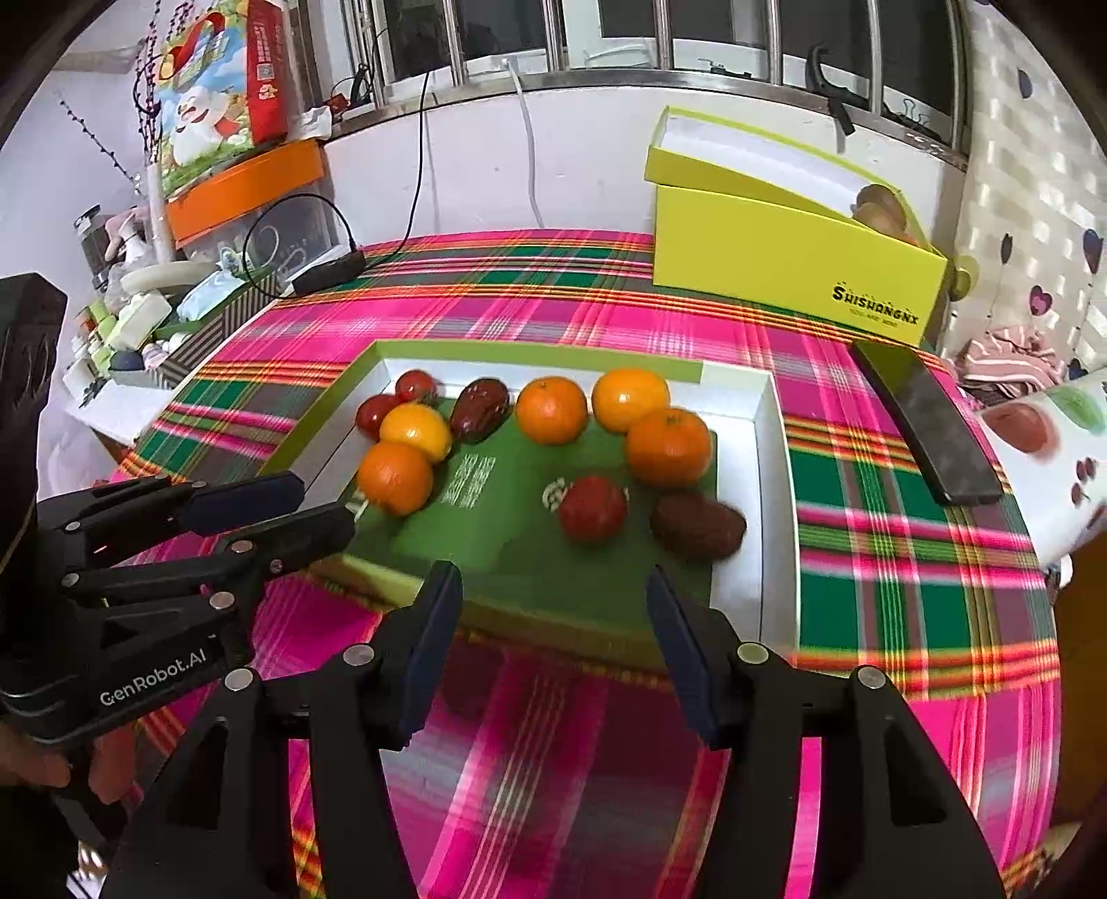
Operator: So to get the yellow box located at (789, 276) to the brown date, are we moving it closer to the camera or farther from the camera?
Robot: closer
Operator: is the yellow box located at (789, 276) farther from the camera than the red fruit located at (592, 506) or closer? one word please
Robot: farther
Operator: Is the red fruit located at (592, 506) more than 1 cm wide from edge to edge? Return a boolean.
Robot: true
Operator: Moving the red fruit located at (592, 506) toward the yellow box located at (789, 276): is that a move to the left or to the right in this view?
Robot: right
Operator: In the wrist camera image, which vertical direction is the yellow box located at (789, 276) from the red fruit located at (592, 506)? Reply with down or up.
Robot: up
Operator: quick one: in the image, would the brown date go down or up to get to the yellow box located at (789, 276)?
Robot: up
